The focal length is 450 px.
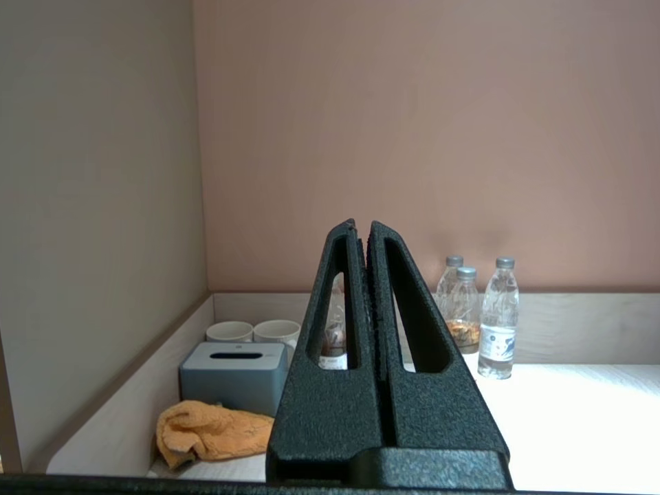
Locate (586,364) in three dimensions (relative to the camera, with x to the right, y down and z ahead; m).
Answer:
(0.517, 0.236, 0.896)

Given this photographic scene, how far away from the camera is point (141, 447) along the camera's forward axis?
0.580m

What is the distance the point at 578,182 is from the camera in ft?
2.785

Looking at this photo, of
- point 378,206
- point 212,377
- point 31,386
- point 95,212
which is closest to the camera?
point 31,386

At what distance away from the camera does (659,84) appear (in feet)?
2.651

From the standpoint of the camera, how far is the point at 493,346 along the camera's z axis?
0.834 m

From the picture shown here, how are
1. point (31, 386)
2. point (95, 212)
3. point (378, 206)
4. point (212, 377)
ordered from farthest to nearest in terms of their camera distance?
point (378, 206) > point (212, 377) > point (95, 212) > point (31, 386)

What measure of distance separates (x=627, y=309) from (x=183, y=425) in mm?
840

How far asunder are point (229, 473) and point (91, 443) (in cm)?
19.7

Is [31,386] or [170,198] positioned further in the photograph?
[170,198]

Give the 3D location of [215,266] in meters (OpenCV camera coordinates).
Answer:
(-0.230, 0.038, 0.893)

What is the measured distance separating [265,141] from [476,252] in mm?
461

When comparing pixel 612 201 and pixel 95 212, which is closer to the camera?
pixel 95 212

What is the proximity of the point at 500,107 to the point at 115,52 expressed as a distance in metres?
0.640

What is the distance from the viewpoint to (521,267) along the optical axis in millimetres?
888

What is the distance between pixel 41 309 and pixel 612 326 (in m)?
0.961

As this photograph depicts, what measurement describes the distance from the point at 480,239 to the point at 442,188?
12.8 centimetres

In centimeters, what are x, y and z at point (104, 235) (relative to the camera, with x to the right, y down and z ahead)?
(-26.3, -1.4, 51.4)

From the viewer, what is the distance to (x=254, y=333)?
0.836 metres

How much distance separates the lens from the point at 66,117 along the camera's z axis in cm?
44.3

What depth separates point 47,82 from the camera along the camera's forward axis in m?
0.413

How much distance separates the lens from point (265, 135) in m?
0.834

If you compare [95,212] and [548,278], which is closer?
[95,212]
